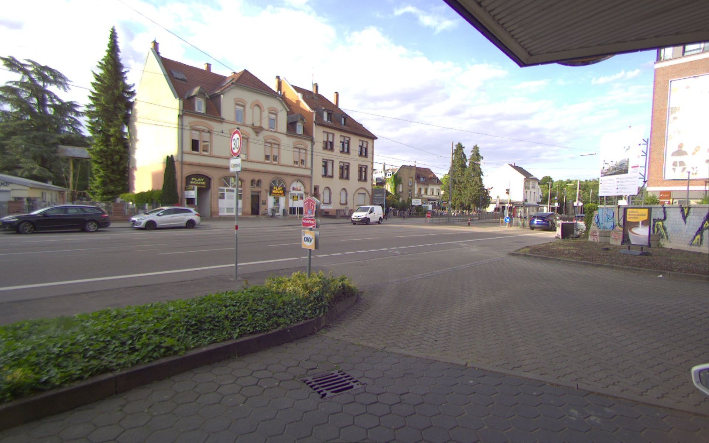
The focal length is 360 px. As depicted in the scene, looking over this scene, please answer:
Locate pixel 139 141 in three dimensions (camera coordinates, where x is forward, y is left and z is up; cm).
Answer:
(3792, 2277, 832)

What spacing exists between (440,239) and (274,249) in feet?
31.9

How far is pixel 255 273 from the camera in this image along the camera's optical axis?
8.90 meters

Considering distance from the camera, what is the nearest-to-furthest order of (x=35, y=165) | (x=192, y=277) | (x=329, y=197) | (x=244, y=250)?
(x=192, y=277) → (x=244, y=250) → (x=329, y=197) → (x=35, y=165)

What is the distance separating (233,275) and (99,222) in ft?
59.5

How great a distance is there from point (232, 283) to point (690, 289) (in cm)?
910

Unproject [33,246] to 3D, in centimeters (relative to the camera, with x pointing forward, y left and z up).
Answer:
(1254, 1115, -73)

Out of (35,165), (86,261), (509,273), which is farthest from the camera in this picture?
(35,165)

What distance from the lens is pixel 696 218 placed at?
46.8 ft

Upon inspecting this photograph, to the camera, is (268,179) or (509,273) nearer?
(509,273)

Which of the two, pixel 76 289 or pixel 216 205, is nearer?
pixel 76 289

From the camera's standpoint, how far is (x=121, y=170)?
41911 millimetres

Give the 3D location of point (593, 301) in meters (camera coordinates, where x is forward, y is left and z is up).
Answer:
(6.36, -4.13, -1.31)

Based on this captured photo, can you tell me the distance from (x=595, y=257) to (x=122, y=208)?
29.1 meters

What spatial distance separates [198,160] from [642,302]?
3459 cm

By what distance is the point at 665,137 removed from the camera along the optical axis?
32176 mm

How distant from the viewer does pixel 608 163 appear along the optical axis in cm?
1828

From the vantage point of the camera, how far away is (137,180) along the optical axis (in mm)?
38502

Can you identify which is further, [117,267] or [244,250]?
[244,250]

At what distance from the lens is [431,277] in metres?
8.92

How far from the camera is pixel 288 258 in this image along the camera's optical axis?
11852 mm

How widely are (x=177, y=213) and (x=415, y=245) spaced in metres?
17.5

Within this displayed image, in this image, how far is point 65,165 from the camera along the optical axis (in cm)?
6225
